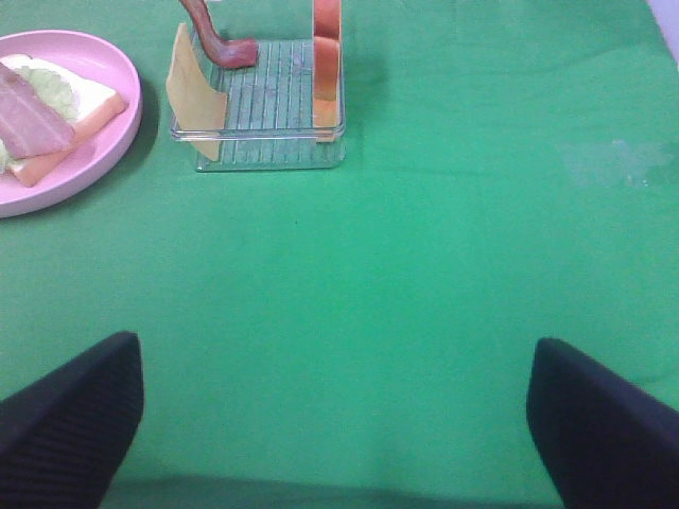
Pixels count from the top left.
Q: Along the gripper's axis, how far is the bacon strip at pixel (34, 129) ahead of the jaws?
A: 32.3 centimeters
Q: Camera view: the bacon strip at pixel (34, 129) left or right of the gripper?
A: left
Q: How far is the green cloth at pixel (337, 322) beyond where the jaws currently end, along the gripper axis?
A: 20.7 centimeters
